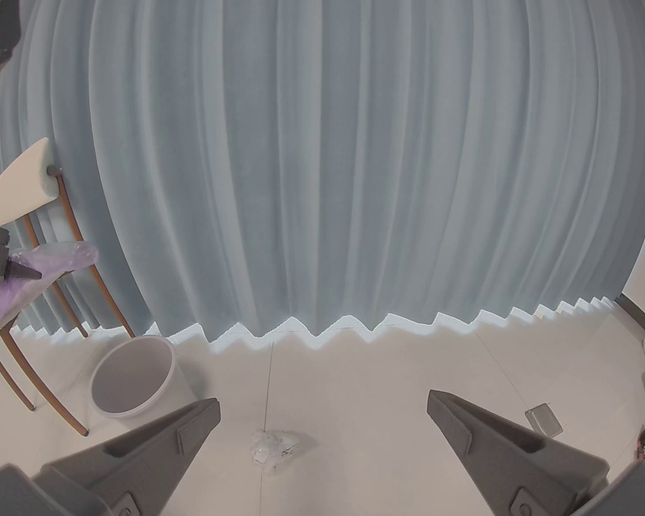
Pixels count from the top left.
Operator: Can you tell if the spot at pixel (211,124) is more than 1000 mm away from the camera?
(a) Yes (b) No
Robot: b
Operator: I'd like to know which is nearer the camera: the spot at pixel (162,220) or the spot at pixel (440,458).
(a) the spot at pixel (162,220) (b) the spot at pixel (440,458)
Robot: b
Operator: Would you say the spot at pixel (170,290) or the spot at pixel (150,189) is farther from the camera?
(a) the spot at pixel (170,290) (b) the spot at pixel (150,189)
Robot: a
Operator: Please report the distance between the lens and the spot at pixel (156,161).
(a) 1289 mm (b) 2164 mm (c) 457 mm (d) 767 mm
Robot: c
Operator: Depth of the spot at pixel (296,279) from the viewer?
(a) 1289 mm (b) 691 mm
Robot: b
